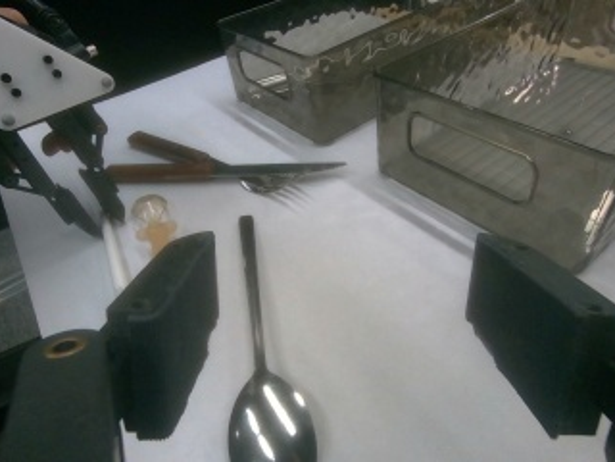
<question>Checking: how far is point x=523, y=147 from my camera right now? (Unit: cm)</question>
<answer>approx. 20.4cm</answer>
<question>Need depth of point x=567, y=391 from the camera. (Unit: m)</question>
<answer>approx. 0.068m</answer>
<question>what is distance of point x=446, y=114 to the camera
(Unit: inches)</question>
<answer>approx. 9.1in</answer>
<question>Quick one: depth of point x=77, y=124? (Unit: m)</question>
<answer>approx. 0.270m</answer>
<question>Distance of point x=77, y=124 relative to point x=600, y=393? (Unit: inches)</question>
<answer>approx. 11.8in</answer>
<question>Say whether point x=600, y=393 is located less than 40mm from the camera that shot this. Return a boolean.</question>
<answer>false</answer>
